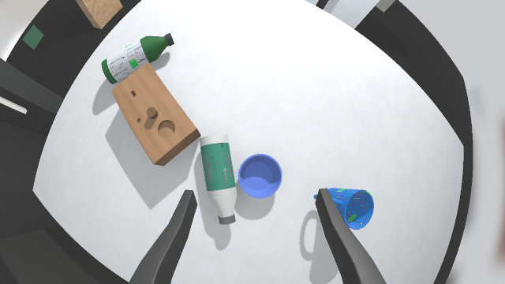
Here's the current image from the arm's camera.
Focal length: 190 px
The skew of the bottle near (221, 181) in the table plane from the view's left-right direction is 80°.
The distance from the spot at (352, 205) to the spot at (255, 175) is 22.5 cm.
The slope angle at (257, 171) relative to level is 0°.
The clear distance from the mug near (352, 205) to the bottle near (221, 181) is 14.4 cm.
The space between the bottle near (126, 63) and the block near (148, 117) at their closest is 2.5 cm.
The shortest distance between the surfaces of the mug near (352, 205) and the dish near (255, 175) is 6.9 cm.
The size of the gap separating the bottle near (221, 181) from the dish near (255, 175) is 0.6 cm.
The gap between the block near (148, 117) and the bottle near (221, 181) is 1.1 cm.
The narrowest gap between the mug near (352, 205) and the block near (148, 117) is 24.4 cm.
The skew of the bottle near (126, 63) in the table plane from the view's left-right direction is 29°.
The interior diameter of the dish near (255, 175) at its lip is 7.6 cm.
